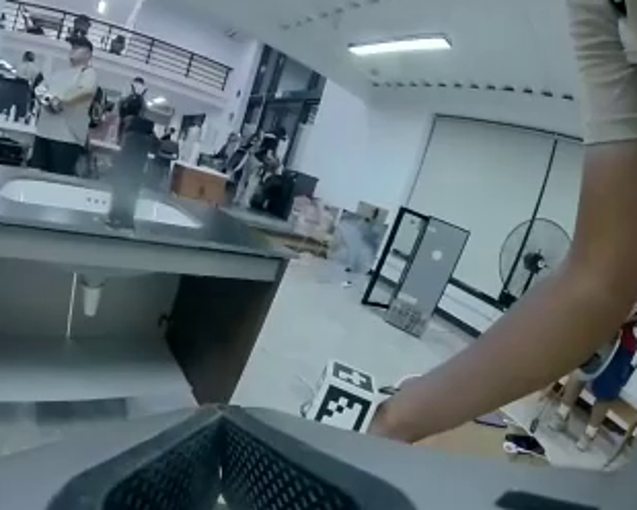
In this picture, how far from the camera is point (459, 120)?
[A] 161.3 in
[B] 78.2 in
[A] 161.3 in
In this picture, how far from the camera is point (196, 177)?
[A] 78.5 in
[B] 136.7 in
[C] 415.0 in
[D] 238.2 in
[B] 136.7 in
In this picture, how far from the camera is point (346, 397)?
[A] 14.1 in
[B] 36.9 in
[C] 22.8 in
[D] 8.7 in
[A] 14.1 in
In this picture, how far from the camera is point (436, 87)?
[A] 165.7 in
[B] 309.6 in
[A] 165.7 in
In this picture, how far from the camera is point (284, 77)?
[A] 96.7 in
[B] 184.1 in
[B] 184.1 in
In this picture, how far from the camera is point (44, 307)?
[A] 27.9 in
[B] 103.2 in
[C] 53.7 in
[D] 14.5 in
[A] 27.9 in
